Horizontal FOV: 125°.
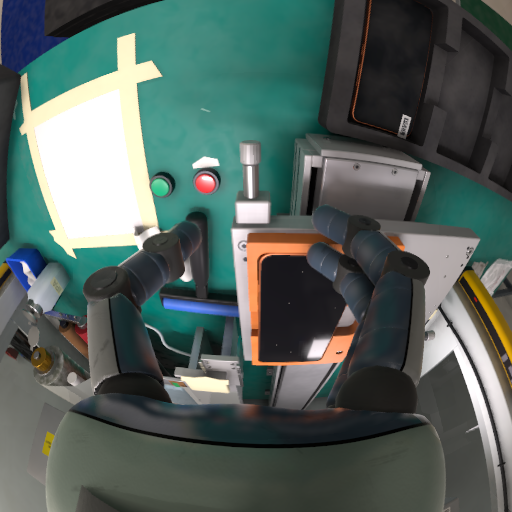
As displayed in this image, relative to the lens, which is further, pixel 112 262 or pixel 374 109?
pixel 112 262

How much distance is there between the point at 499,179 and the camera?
19.8cm

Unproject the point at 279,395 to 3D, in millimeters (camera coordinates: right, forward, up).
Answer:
(60, 521, -355)

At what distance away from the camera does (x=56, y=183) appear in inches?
9.35

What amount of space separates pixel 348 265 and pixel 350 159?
9.9 cm

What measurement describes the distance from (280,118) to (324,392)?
0.85 m

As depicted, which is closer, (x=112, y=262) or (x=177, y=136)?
(x=177, y=136)

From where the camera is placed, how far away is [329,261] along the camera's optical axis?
0.12 metres

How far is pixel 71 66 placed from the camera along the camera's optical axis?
14.2cm

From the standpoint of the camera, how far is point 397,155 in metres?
0.17

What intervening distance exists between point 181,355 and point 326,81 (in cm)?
60.8

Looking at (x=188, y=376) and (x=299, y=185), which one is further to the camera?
(x=188, y=376)

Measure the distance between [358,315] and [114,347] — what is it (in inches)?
3.63

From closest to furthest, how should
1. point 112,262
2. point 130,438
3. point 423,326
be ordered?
point 130,438, point 423,326, point 112,262

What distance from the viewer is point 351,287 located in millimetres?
101

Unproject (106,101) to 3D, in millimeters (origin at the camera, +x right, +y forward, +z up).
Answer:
(-163, 179, 169)

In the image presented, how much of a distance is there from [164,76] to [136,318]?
0.23m

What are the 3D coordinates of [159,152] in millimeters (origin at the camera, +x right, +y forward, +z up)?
(-106, 225, 114)

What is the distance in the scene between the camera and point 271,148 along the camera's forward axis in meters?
0.22

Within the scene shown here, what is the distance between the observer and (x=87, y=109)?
0.18 m

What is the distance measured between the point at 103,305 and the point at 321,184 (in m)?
0.17

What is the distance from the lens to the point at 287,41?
150mm

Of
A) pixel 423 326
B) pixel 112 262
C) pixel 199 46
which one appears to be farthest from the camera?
pixel 112 262
